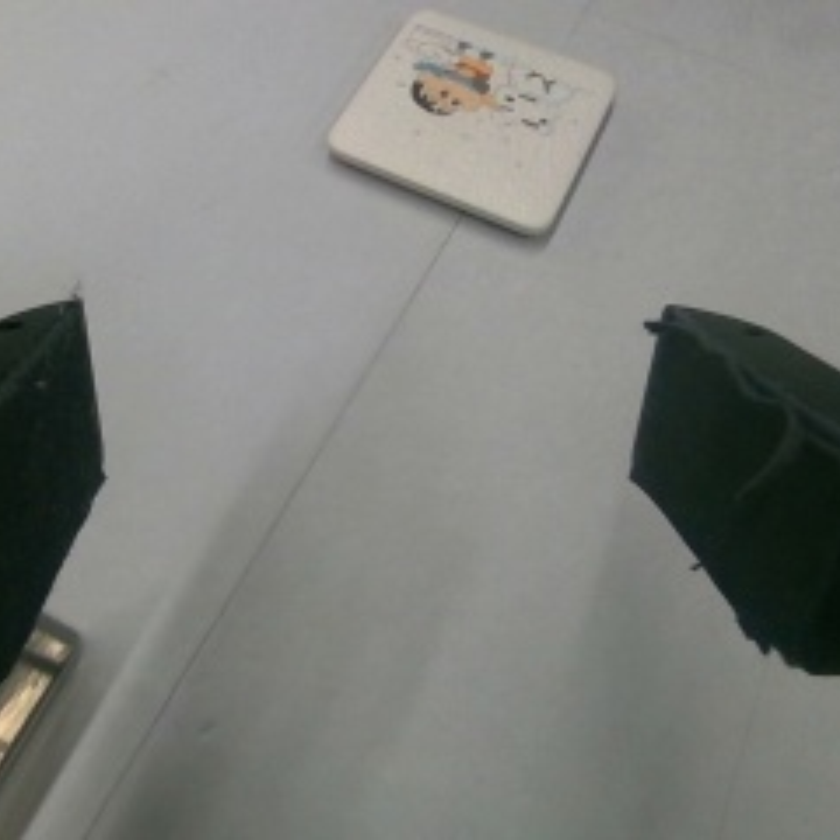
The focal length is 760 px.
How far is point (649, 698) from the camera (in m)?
0.134
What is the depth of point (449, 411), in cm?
15.8
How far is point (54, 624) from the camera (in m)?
0.137
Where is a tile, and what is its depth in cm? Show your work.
Position in the image: (474, 117)
Edges: (369, 74), (582, 161)
Apparent span = sqrt((582 - 369)^2 + (161 - 74)^2) = 230 px
Actual span ≈ 5.7 cm
Depth = focal length * actual span / apparent span = 760 * 5.7 / 230 = 18.8 cm
